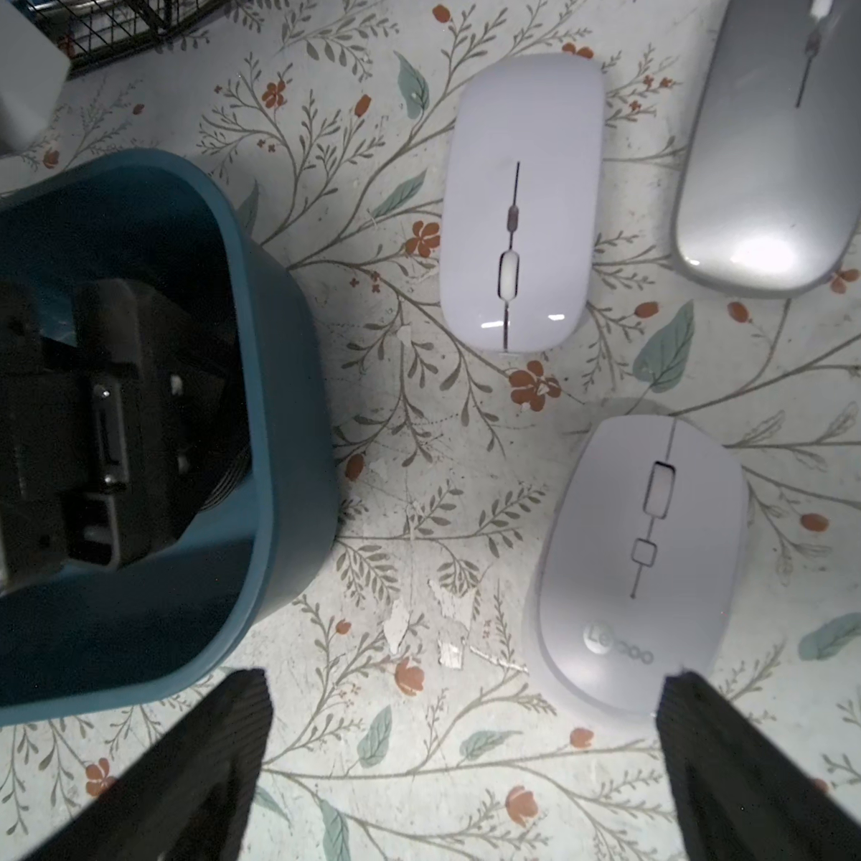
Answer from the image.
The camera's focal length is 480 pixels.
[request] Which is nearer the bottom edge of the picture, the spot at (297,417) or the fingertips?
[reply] the fingertips
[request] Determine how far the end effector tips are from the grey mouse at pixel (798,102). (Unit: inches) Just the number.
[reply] 7.5
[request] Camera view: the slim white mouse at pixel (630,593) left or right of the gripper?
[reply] right
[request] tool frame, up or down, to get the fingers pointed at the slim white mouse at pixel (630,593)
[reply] down
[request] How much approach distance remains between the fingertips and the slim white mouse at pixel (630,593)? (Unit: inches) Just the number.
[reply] 1.9
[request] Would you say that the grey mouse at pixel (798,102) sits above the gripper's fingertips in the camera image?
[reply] yes
